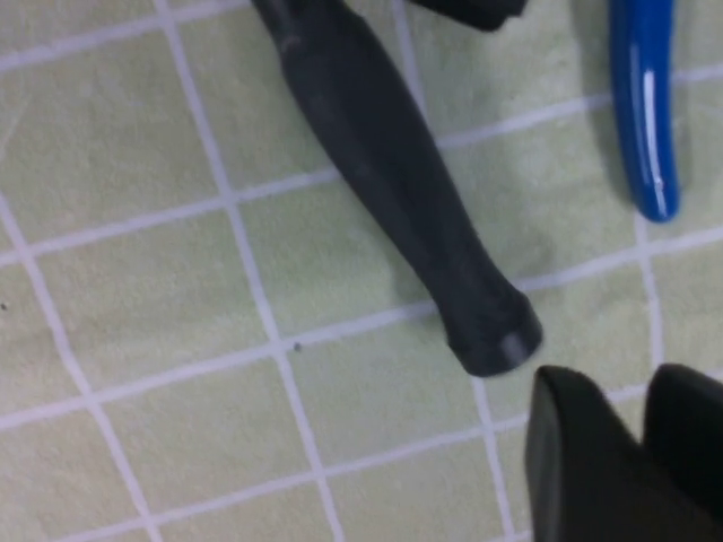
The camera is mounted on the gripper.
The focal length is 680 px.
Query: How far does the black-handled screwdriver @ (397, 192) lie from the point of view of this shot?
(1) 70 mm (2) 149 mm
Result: 2
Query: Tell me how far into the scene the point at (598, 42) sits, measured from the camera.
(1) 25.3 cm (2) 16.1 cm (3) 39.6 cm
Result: 2
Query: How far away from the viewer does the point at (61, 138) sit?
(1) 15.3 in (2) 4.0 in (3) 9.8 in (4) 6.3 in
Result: 4
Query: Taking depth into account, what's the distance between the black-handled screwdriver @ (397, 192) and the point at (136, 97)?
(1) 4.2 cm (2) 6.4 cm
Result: 2
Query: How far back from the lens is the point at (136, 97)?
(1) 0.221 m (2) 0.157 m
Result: 2
